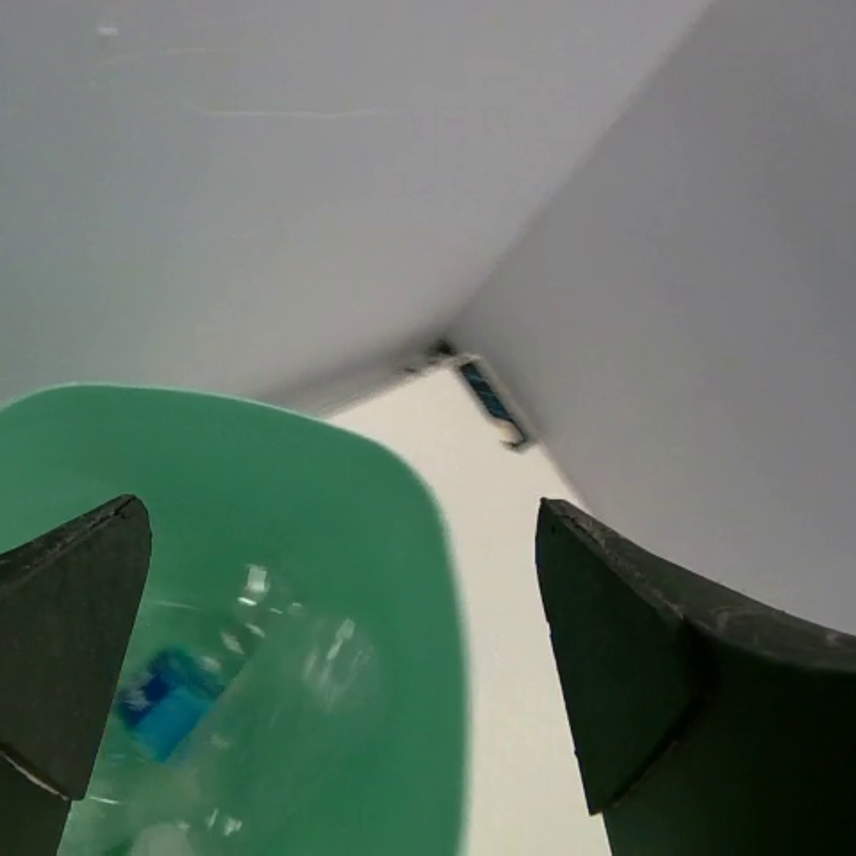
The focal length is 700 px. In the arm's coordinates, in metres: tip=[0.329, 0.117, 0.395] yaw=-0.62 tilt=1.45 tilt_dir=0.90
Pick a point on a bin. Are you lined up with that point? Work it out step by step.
Bin: at (241, 482)
Where the gripper would land if it went straight down: (147, 719)
Error right in the image ≈ 0.018 m
Error up in the image ≈ 0.104 m
Image right, in the arm's axes = (cos(yaw), sin(yaw)) = (cos(-0.62), sin(-0.62)) = (0.814, -0.581)
Image up, in the arm's axes = (-sin(yaw), cos(yaw)) = (0.581, 0.814)
Move = error right × image right + error up × image up = 0.018 × (0.814, -0.581) + 0.104 × (0.581, 0.814) = (0.075, 0.074) m
Target = tip + move = (0.329, 0.117) + (0.075, 0.074) = (0.404, 0.191) m
Distance to move = √(0.075² + 0.074²) = 0.105 m
Lined up (within 0.02 m)? 0.105 ≥ 0.02, so no
